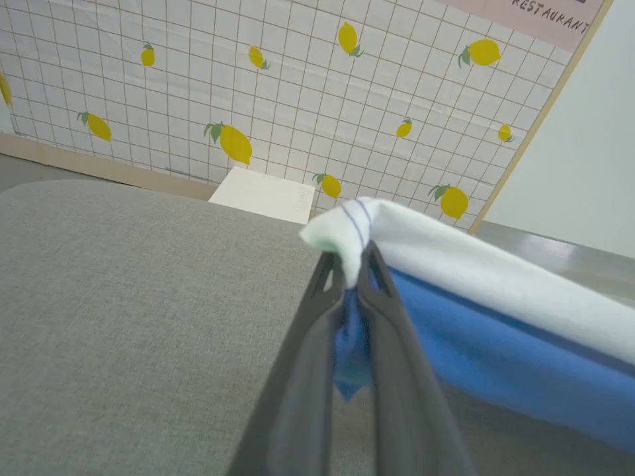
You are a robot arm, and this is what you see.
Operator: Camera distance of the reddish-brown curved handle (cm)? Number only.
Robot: can't see any reddish-brown curved handle
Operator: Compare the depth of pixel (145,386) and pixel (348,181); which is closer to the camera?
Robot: pixel (145,386)
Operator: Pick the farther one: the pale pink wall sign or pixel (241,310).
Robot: pale pink wall sign
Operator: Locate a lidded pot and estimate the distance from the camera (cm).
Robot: not in view
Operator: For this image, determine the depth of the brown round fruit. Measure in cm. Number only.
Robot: not in frame
